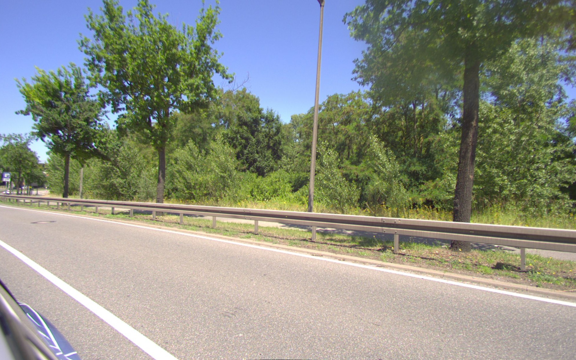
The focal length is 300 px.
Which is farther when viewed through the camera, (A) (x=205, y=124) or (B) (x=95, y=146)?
(A) (x=205, y=124)

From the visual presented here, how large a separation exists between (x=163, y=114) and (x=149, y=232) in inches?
257

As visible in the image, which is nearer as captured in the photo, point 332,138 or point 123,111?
point 123,111

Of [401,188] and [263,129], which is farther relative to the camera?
[263,129]

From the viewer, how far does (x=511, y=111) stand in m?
10.8

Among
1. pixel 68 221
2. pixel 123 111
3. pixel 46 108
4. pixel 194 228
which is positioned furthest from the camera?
pixel 46 108

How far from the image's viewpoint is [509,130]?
1023cm

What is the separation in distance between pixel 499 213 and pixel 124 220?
14.0 meters

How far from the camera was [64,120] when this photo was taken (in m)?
19.4

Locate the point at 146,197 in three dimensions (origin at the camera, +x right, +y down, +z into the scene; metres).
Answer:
(-12.07, 1.60, 26.35)

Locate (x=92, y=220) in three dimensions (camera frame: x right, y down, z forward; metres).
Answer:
(-8.45, 1.78, 13.21)

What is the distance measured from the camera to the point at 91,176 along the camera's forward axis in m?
33.5

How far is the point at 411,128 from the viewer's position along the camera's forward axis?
2055cm

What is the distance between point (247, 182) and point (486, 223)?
22064mm

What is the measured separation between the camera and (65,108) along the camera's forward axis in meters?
20.3

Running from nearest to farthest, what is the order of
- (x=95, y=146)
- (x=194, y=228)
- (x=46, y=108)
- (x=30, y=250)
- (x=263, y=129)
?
(x=30, y=250) → (x=194, y=228) → (x=46, y=108) → (x=95, y=146) → (x=263, y=129)

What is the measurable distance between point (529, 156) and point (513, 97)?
2.36 meters

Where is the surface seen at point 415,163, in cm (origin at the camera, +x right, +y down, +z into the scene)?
(778, -91, 1763)

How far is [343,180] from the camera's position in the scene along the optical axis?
15.3 meters

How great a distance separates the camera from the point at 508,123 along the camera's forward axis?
10770 millimetres

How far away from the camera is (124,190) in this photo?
90.2 feet

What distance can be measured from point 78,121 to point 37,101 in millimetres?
2728

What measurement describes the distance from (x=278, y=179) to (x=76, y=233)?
1797cm
